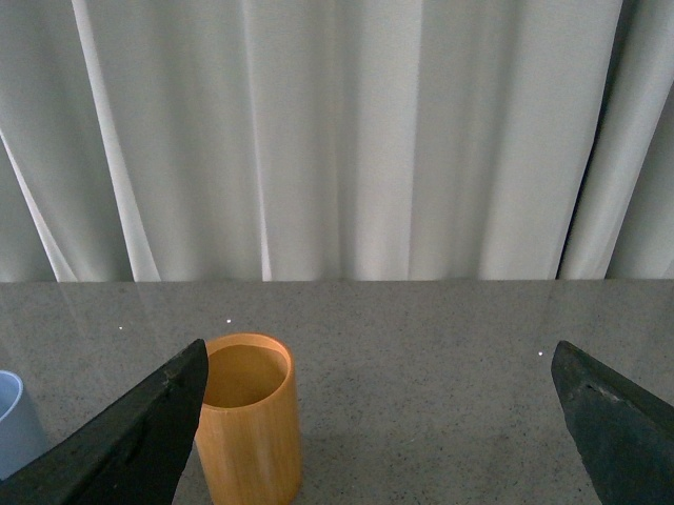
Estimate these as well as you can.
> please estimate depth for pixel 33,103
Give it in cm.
Around 51 cm.
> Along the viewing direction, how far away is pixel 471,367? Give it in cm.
Approximately 48 cm.
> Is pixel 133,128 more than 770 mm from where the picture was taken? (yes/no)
no
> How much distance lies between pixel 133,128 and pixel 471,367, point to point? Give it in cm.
Close to 50 cm.
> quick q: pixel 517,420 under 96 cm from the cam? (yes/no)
yes
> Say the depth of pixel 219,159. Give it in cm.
I'd say 58 cm.
